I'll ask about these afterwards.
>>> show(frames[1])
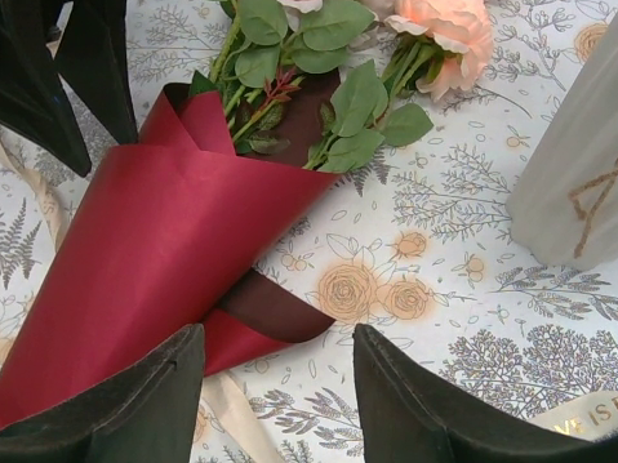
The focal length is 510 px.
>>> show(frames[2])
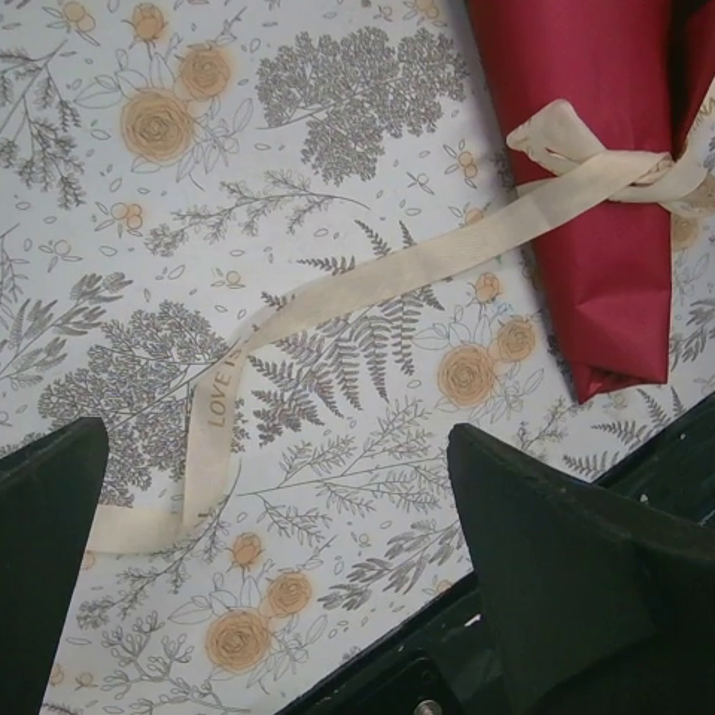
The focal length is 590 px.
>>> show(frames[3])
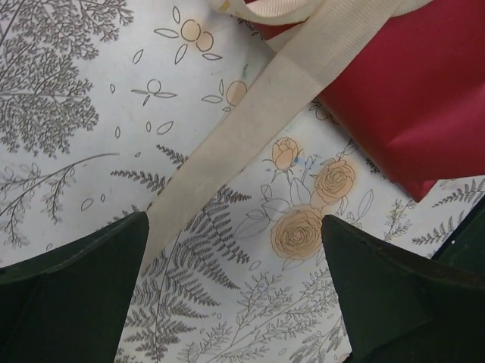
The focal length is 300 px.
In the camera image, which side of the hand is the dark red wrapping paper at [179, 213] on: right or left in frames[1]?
left

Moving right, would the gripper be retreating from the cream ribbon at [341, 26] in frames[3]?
no

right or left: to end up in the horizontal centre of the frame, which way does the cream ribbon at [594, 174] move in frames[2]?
left

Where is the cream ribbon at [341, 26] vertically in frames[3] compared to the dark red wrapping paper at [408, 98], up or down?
up

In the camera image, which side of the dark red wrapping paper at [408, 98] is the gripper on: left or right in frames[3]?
left

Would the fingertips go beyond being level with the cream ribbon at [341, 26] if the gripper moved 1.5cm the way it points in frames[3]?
no

